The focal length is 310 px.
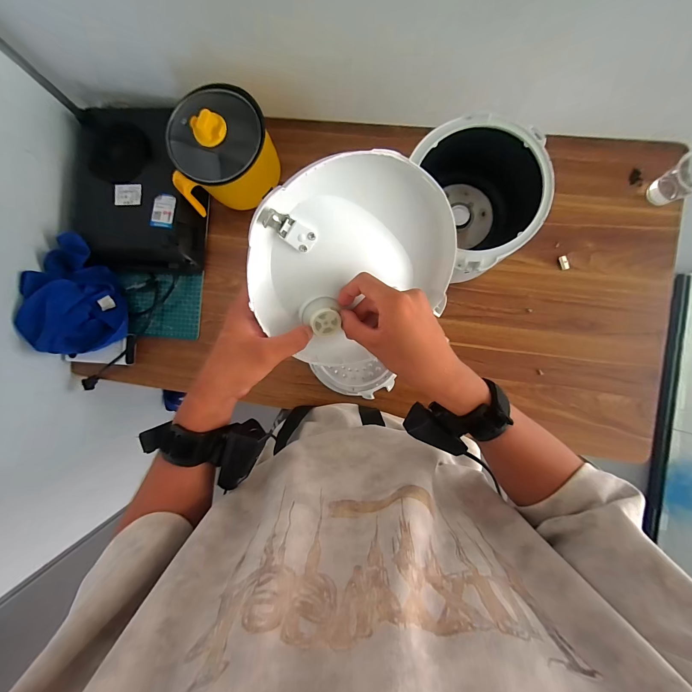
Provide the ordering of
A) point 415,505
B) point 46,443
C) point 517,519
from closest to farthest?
1. point 415,505
2. point 517,519
3. point 46,443

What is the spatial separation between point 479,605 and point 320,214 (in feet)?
1.041

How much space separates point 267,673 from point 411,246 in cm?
34.7

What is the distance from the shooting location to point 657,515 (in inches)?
48.09

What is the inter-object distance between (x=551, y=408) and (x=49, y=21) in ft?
3.897

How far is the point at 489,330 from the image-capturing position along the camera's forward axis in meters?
0.600

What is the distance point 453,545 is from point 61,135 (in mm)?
990

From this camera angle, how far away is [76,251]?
61.8cm

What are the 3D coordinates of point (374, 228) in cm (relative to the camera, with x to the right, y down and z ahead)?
(2.9, -11.8, 30.8)

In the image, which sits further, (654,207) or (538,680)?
(654,207)

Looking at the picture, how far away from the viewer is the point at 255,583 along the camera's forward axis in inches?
8.22

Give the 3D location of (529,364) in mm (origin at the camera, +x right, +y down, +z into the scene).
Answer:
(356, 35, 595)

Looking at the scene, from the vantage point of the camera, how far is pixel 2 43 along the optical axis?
52.6 centimetres

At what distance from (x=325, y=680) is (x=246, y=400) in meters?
0.527

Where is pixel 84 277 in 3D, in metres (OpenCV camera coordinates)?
(-0.542, -0.142, 0.634)

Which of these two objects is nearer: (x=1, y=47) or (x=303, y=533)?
(x=303, y=533)

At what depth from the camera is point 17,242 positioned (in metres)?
0.944

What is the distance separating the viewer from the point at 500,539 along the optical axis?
0.284 meters

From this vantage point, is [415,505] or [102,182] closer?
[415,505]

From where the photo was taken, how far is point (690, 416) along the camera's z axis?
117.1 centimetres

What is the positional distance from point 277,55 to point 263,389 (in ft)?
2.169

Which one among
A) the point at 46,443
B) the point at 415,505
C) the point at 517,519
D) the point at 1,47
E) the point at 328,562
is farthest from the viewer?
the point at 46,443

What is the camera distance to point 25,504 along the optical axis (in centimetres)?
89.2
